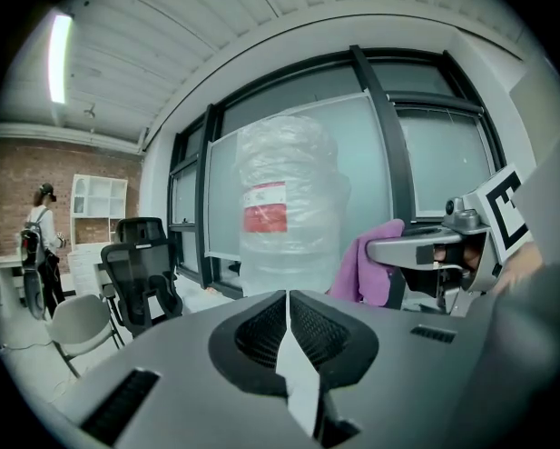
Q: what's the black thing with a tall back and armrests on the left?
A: an office chair
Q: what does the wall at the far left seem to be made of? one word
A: brick
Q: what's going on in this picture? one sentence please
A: a wide-angle view of a room with big dark-framed windows, a large plastic-wrapped bundle, a gripper holding a purple cloth on the right, and a person standing off to the left.
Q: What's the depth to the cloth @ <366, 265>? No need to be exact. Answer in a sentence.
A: From where the picture was taken, the cloth @ <366, 265> is about 14 centimetres away.
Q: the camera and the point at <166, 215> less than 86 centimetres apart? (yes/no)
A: No.
